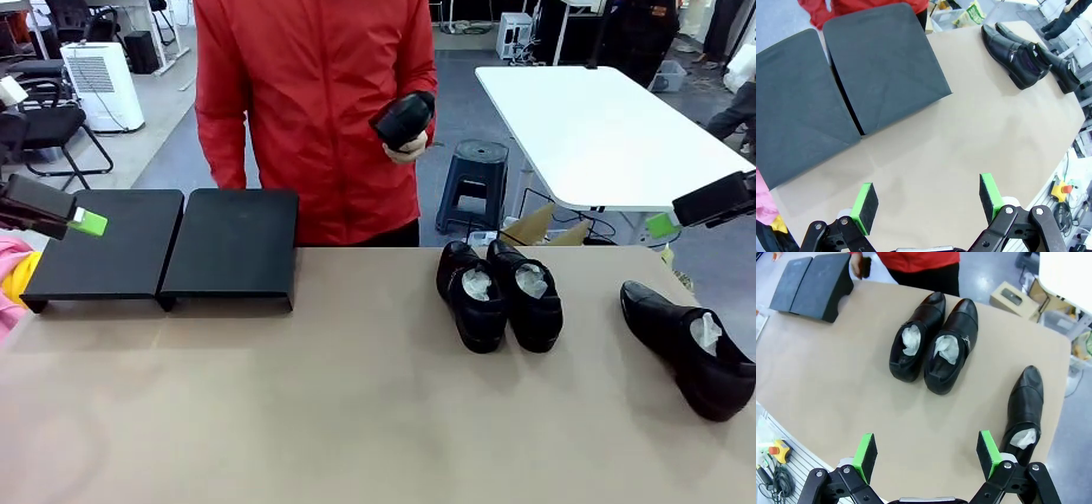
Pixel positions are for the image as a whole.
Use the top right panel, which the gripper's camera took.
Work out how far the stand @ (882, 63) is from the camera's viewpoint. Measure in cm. 36.0 cm
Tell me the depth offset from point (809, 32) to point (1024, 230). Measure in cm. -20.9 cm
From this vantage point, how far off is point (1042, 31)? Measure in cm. 248.6 cm
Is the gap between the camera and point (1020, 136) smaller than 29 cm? No
